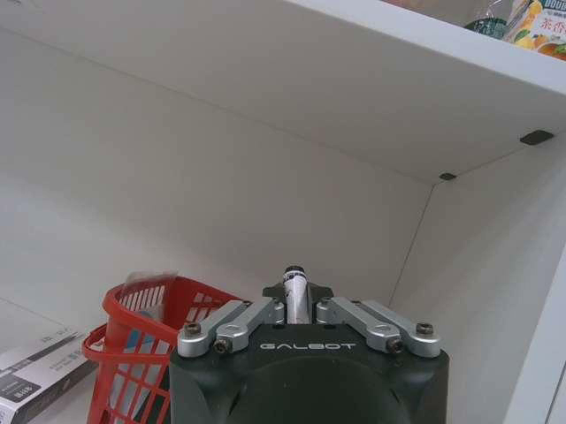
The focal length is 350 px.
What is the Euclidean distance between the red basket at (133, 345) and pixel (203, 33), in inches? 9.3 in
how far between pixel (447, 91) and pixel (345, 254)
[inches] 9.3 in
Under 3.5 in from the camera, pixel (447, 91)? no
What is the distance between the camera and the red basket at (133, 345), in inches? 9.7 in
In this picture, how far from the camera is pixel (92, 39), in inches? 14.4 in
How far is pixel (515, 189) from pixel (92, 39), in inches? 16.6 in
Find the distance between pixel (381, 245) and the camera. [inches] 16.2 in
